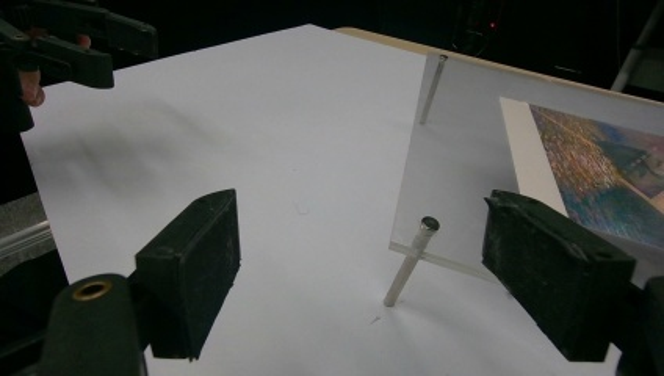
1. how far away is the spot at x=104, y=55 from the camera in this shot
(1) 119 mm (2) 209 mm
(2)
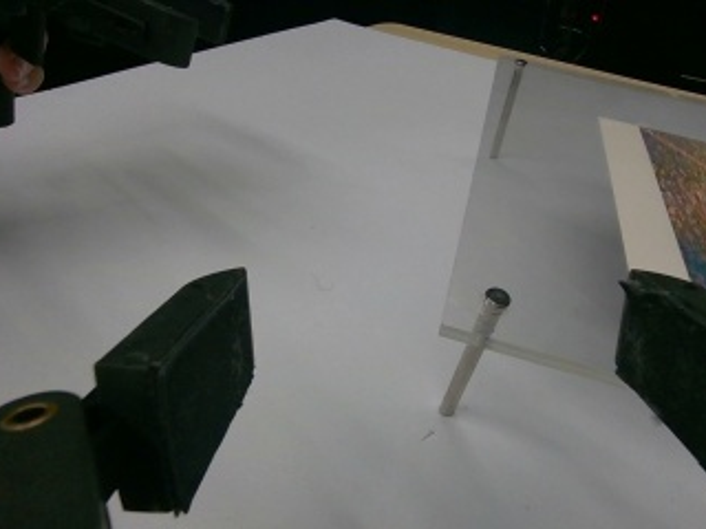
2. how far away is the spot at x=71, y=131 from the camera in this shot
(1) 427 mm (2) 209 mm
(1)
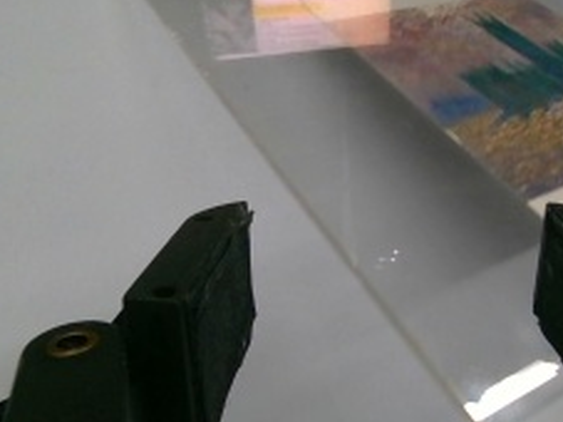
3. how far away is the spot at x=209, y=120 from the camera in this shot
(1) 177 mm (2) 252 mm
(2)
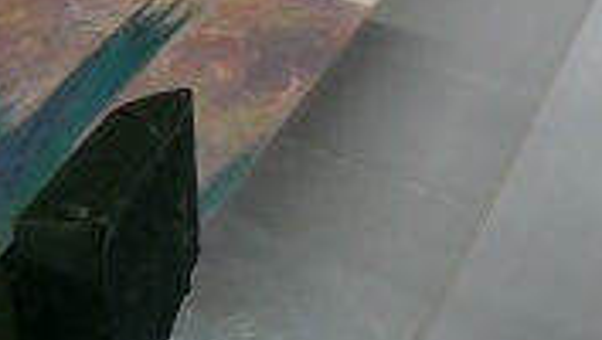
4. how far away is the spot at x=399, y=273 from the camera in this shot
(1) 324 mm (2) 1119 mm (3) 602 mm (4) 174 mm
(4)
